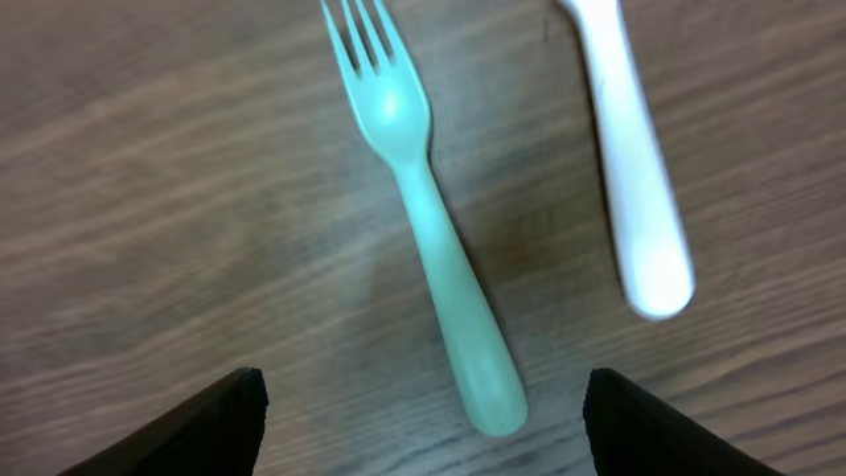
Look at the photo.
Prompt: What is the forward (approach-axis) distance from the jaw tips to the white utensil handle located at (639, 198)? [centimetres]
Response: That'd be 6.2 cm.

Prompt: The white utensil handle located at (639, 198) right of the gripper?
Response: yes

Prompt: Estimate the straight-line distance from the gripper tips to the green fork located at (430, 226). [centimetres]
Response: approx 6.6 cm

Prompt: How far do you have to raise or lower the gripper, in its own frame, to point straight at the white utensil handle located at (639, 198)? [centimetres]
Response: You'd move 2.4 cm up.

